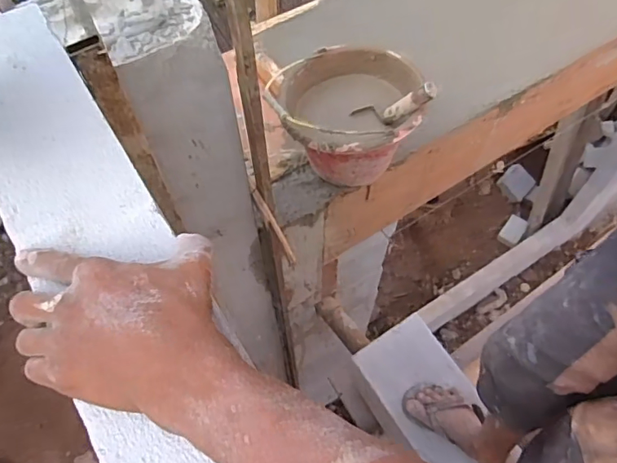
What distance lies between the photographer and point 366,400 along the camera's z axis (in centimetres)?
140.0

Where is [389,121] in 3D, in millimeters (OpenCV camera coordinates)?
(169, -231, 1067)

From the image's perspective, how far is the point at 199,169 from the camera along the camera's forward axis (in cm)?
82.2

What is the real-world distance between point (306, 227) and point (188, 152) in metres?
0.440

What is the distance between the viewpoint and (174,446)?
0.285 meters

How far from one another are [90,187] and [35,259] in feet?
0.236

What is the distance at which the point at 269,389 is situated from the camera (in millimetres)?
243

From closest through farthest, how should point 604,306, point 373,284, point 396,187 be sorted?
point 604,306
point 396,187
point 373,284

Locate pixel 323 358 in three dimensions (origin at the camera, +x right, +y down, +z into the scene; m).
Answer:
(0.069, 0.561, 2.258)

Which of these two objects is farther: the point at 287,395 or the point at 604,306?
the point at 604,306

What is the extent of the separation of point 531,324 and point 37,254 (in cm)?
61.5

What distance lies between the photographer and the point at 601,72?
1.546 metres

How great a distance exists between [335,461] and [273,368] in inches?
62.44

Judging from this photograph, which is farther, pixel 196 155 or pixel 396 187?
pixel 396 187

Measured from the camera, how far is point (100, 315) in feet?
0.928

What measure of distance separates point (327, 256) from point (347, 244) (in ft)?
0.237

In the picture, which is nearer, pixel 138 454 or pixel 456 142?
pixel 138 454

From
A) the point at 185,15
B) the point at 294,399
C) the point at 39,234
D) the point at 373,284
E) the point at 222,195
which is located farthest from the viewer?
the point at 373,284

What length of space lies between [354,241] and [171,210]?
2.340 ft

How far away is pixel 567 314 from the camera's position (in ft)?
2.060

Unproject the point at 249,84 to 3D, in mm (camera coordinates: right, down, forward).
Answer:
(-80, -199, 689)

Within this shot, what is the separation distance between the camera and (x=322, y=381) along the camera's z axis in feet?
7.298

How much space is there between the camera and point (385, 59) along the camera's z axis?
3.599 feet
